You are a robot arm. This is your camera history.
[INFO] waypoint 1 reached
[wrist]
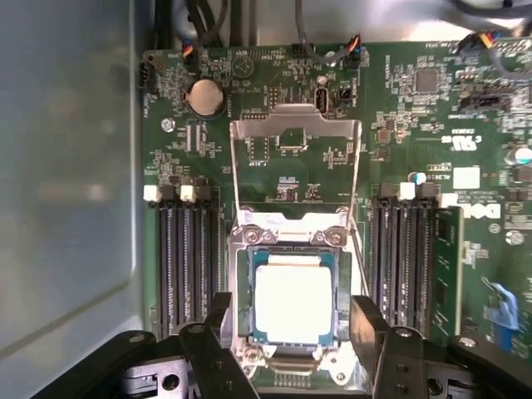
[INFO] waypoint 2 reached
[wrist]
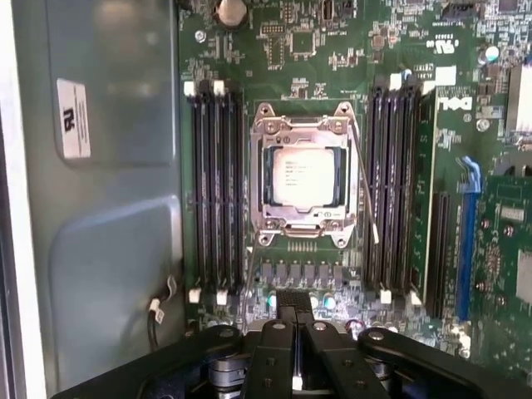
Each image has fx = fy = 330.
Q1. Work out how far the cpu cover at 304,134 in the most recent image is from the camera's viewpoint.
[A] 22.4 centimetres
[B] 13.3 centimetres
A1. [A] 22.4 centimetres

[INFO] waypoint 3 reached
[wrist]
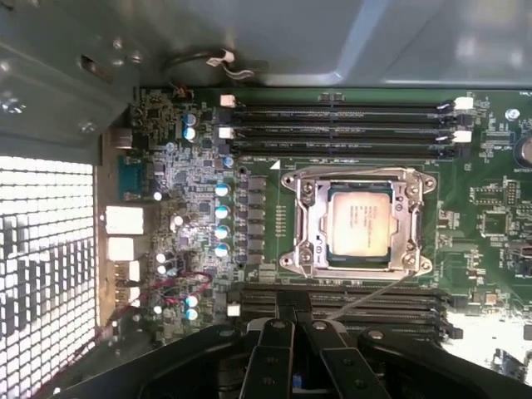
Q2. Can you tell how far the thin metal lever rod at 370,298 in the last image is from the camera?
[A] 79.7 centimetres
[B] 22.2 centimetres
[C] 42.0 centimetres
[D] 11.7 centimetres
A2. [B] 22.2 centimetres

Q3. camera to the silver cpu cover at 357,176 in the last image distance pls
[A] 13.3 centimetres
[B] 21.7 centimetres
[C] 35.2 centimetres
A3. [B] 21.7 centimetres

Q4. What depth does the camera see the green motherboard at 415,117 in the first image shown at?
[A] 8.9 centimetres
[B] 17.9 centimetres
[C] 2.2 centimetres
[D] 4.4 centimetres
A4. [B] 17.9 centimetres

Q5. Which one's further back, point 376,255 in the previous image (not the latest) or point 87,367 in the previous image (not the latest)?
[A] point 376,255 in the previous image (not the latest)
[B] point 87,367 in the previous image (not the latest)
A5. [A] point 376,255 in the previous image (not the latest)

